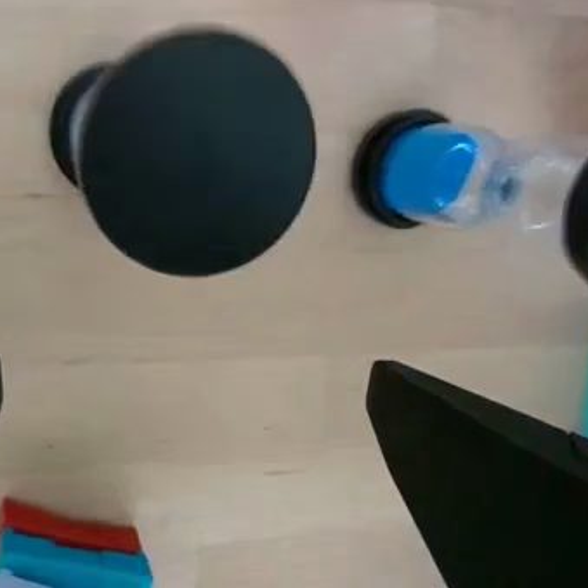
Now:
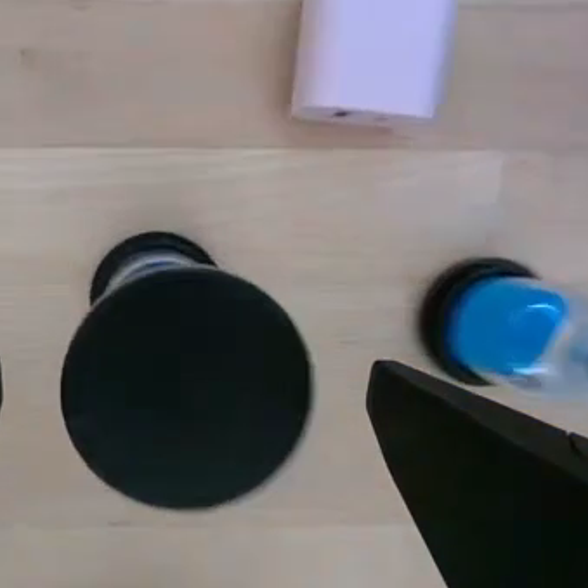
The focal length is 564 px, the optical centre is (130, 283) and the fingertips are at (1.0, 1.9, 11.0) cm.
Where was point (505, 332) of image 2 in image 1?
[429, 174]
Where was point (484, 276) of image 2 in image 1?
[409, 126]
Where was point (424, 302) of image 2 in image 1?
[358, 152]
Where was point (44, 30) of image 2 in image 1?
out of view
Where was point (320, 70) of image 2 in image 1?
out of view
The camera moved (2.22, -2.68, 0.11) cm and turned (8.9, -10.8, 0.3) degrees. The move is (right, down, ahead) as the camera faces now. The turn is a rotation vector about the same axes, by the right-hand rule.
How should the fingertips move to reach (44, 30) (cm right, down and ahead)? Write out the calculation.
In image 1: out of view, so can't triangulate
Estimated depth ≈ 18.6 cm
Right of the camera = (x − centre x) × depth / focal length = (44 − 130) × 18.6 / 564 = -2.8 cm
Down from the camera = (y − centre y) × depth / focal length = (30 − 283) × 18.6 / 564 = -8.3 cm
Offset = (right, down, depth) − fingertips = (-2.8, -8.3, 18.6) − (1.0, 1.9, 11.0) = (-3.8, -10.2, 7.6) cm
Would closing now pinch that exact spot? no
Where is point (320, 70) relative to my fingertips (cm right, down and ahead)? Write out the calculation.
In image 1: out of view, so can't triangulate
Estimated depth ≈ 16.7 cm
Right of the camera = (x − centre x) × depth / focal length = (320 − 130) × 16.7 / 564 = 5.6 cm
Down from the camera = (y − centre y) × depth / focal length = (70 − 283) × 16.7 / 564 = -6.3 cm
Offset = (right, down, depth) − fingertips = (5.6, -6.3, 16.7) − (1.0, 1.9, 11.0) = (4.6, -8.2, 5.7) cm
Would closing now pinch that exact spot? no
